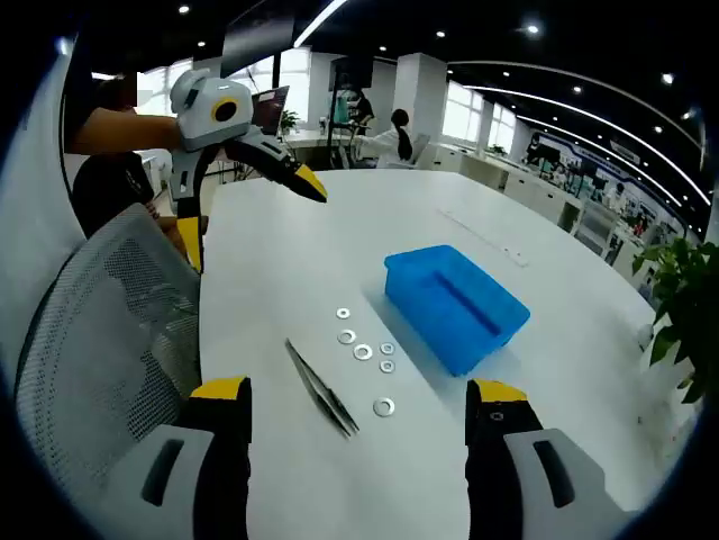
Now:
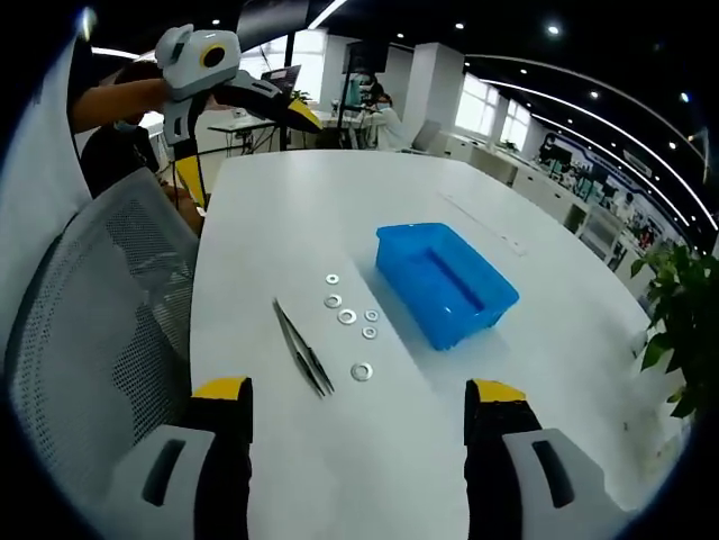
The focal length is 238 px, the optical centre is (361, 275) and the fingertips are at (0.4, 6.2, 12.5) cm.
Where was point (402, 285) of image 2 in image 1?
[414, 313]
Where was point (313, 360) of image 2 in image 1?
[334, 401]
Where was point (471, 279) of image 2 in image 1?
[481, 300]
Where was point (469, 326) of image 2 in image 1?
[484, 350]
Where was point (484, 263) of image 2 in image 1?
[493, 284]
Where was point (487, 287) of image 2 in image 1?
[497, 307]
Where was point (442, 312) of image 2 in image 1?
[456, 337]
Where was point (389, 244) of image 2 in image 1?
[397, 272]
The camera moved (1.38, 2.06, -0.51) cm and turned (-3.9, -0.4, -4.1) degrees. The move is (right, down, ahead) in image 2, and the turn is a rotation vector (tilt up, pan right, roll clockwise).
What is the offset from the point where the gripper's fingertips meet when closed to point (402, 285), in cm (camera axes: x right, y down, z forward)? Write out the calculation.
In image 1: (414, 313)
Lens distortion: too large to triangulate
Depth ~ 27.6 cm
Right of the camera = (x - centre x) * depth / focal length = (402 - 361) * 27.6 / 238 = 4.8 cm
Down from the camera = (y - centre y) * depth / focal length = (285 - 275) * 27.6 / 238 = 1.2 cm
From the fingertips = (right, down, depth) - fingertips = (4.8, 1.2, 27.6) - (0.4, 6.2, 12.5) = (4.4, -5.0, 15.1) cm
Is that point where the fingertips would close? no
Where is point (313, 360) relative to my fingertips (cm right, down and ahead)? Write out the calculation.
In image 1: (334, 401)
Lens distortion: too large to triangulate
Depth ~ 21.0 cm
Right of the camera ~ -4.5 cm
Down from the camera ~ 8.0 cm
From the fingertips = (right, down, depth) - fingertips = (-4.5, 8.0, 21.0) - (0.4, 6.2, 12.5) = (-4.9, 1.8, 8.5) cm
Is that point where the fingertips would close? no
